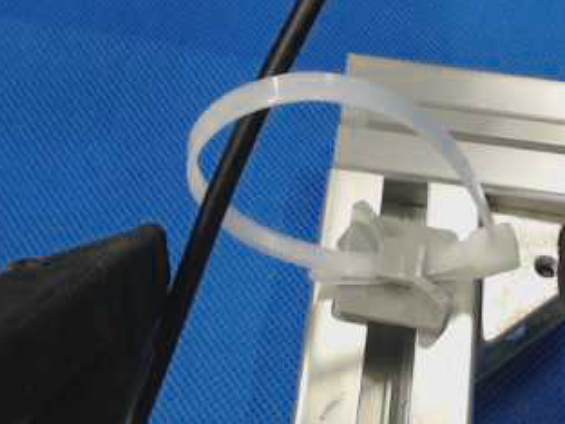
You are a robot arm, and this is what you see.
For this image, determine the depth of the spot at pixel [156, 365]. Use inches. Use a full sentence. In this image, the depth of the spot at pixel [156, 365] is roughly 5.8 in.
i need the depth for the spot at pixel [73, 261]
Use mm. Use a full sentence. The distance from the camera to the spot at pixel [73, 261] is 132 mm.
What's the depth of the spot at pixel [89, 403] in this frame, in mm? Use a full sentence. From where the picture was taken, the spot at pixel [89, 403] is about 133 mm away.
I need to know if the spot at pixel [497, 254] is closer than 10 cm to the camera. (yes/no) no
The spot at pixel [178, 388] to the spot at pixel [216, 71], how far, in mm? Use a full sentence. Taking depth into account, the spot at pixel [178, 388] and the spot at pixel [216, 71] are 70 mm apart.
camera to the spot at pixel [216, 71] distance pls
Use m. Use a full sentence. Relative to the camera, the spot at pixel [216, 71] sits at a depth of 0.246 m.
